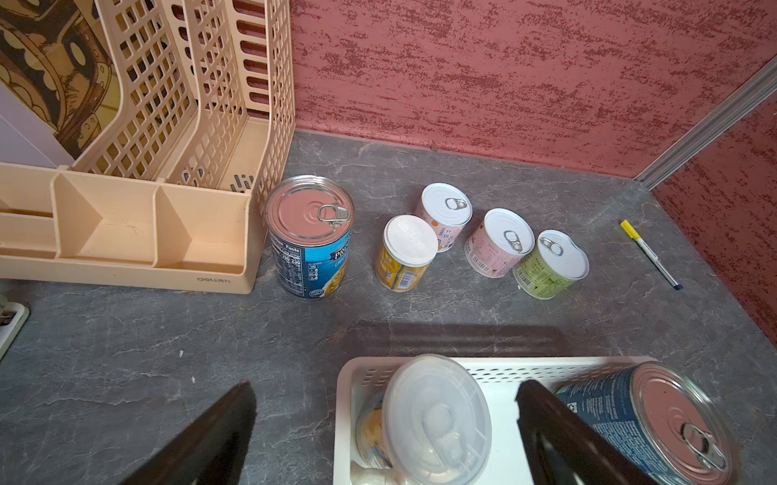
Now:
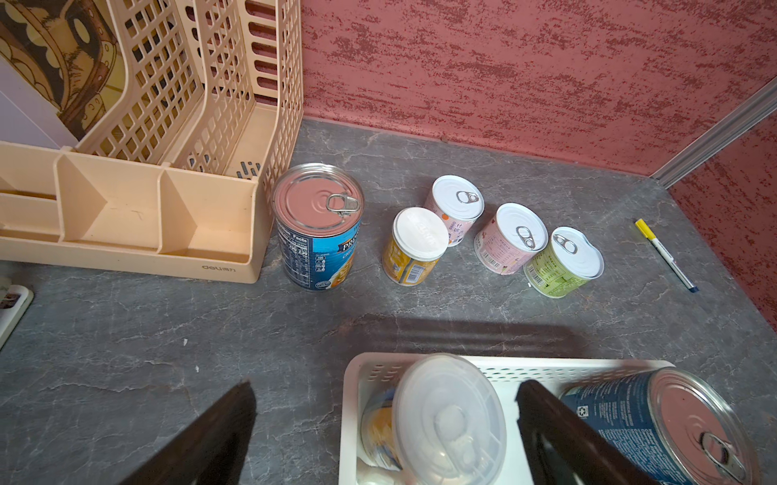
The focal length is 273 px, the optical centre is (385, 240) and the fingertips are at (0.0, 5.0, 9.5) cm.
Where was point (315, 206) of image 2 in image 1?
[307, 217]
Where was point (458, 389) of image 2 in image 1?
[445, 387]
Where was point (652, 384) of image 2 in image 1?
[635, 379]
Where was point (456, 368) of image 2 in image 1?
[443, 368]
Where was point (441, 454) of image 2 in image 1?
[429, 451]
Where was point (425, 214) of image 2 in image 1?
[415, 222]
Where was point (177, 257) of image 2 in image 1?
[173, 270]
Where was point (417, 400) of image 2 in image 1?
[405, 400]
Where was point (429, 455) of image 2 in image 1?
[418, 452]
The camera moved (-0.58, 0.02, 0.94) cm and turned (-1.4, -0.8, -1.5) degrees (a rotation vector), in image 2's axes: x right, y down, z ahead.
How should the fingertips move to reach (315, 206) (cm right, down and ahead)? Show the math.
Match in image 1: (307, 217)
Lens distortion: small
Corrected for the turn = (307, 217) rotated by (1.4, 0.8, 1.5) degrees = (312, 208)
Shift in x = 312 − 315 = -3 px, too small to triangulate
Estimated depth ≈ 25.5 cm
Right of the camera ≈ -6.6 cm
Down from the camera ≈ -3.0 cm
From the fingertips = (right, down, depth) − fingertips = (-6.6, -3.0, 25.5) − (0.0, 5.0, 9.5) = (-6.6, -8.0, 16.0) cm
Is that point where the fingertips would close? no
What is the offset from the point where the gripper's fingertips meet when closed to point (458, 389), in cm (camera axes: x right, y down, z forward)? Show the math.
Match in image 1: (445, 387)
Lens distortion: small
Corrected for the turn = (445, 387) rotated by (1.4, 0.8, 1.5) degrees = (444, 380)
Shift in x = 444 − 458 = -14 px
Pixels from centre = 444 − 385 = 59 px
Depth = (focal length × move right − pixels from centre × move ahead) / shift = (273 × (-0.58) − 59 × 0.94) / (-14) = (-158.34 − 55.46) / (-14) = -213.8 / (-14) = 15.3 cm
Right of the camera ≈ 4.1 cm
Down from the camera ≈ 7.8 cm
From the fingertips = (right, down, depth) − fingertips = (4.1, 7.8, 15.3) − (0.0, 5.0, 9.5) = (4.1, 2.8, 5.8) cm
Is that point where the fingertips would close? no
